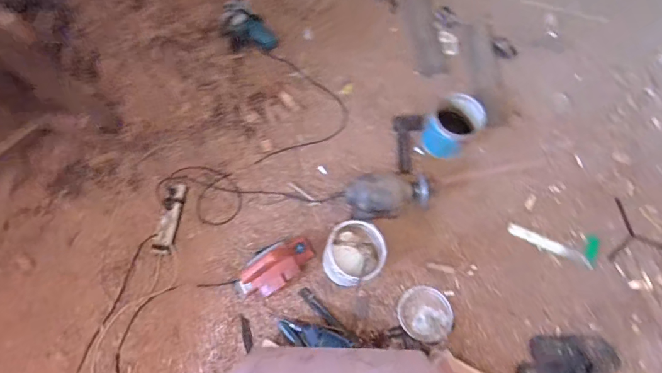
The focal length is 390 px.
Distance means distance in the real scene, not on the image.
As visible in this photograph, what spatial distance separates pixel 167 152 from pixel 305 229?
681 mm

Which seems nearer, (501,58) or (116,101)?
(116,101)

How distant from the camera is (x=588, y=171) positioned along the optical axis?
5.575ft

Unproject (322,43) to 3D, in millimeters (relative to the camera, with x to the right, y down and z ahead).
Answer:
(-41, -683, 1872)

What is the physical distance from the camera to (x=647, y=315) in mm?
1448

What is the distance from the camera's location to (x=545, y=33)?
2.02 metres

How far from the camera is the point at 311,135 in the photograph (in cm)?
163.0

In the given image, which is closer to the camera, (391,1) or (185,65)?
(185,65)

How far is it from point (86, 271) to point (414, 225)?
125.8 cm

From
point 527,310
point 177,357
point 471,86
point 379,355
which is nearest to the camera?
point 379,355

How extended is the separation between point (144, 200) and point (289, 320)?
2.515 ft

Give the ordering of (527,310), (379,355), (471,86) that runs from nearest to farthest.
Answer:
(379,355), (527,310), (471,86)

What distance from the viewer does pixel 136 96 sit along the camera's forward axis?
1667mm

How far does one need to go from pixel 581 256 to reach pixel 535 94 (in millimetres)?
745

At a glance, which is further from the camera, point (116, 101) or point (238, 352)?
point (116, 101)

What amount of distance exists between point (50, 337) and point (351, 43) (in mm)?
1702

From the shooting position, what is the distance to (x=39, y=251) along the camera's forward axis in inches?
57.85

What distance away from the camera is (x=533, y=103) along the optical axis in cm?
178.8

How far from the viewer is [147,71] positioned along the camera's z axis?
5.545ft

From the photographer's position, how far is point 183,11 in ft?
5.82

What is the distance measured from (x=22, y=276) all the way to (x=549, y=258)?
1.97 m

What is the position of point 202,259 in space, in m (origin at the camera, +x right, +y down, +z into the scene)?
(-0.460, 0.262, 1.400)

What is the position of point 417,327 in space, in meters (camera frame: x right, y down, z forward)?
(0.299, 0.487, 1.357)
